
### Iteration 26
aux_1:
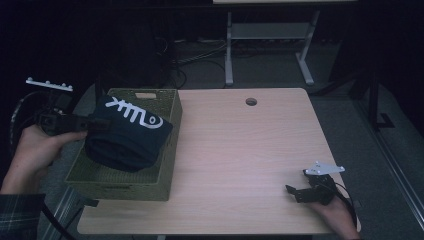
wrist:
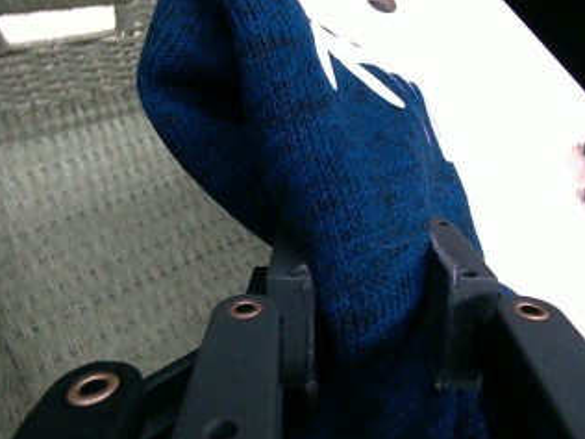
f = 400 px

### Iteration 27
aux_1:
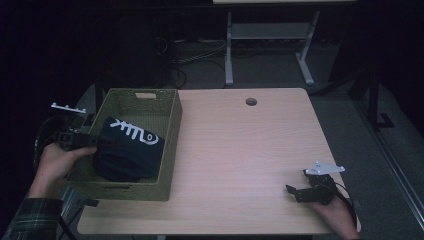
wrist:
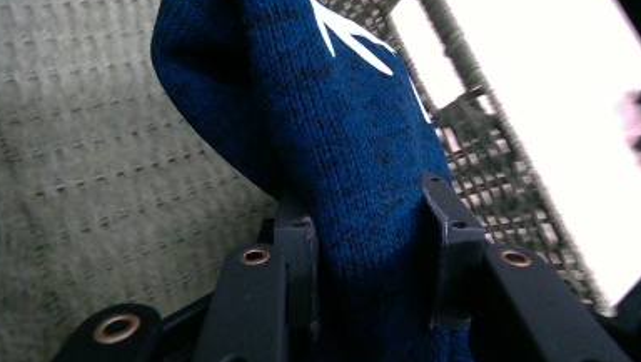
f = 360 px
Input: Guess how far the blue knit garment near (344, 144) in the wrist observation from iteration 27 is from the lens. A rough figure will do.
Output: 8 cm
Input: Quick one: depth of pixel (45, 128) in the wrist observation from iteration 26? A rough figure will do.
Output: 37 cm
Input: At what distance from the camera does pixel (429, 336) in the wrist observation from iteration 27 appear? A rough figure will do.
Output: 8 cm
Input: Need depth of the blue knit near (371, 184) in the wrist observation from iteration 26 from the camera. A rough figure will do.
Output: 8 cm
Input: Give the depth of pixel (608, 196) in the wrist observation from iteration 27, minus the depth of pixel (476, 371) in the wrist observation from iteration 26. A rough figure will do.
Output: 34 cm
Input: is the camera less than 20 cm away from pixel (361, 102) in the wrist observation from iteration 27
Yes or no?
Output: yes
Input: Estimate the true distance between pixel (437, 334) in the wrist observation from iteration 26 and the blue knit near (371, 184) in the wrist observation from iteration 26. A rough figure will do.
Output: 3 cm
